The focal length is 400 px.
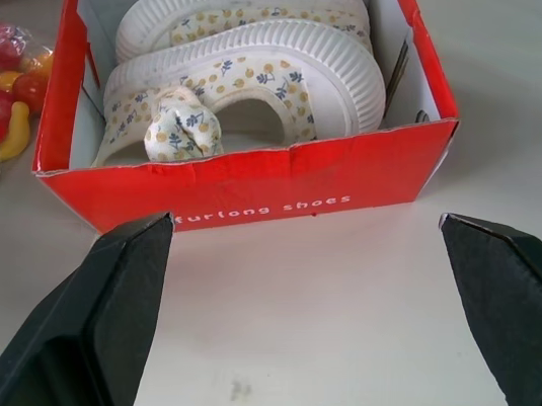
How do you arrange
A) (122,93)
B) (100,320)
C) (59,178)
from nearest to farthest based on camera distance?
(100,320) → (59,178) → (122,93)

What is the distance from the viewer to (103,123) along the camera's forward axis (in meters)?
0.258

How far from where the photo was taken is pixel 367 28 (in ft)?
0.854

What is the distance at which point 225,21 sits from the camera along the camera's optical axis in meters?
0.249

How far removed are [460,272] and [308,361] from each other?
0.442 ft

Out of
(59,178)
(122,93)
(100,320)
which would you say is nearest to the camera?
(100,320)

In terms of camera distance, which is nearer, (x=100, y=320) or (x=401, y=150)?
(x=100, y=320)

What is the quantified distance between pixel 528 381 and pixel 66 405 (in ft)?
0.254

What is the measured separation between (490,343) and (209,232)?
187mm

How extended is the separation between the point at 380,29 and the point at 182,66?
0.134m

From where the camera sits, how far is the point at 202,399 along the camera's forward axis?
0.205 metres

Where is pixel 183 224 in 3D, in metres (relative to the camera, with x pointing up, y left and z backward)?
(-0.013, 0.052, -0.238)

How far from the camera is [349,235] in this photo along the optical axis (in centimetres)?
24.0

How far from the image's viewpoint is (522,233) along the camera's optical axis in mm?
80

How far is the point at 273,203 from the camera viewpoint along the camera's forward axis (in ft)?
0.738

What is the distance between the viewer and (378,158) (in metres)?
0.195

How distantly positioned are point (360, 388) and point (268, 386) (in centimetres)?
4.7

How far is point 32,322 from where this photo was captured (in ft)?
0.203

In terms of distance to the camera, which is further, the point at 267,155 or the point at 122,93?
the point at 122,93

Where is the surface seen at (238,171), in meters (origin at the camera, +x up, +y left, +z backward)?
(0.015, 0.016, -0.191)

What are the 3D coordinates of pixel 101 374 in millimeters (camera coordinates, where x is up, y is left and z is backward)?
(-27, 27, -62)

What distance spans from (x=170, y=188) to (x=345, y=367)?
0.128 m
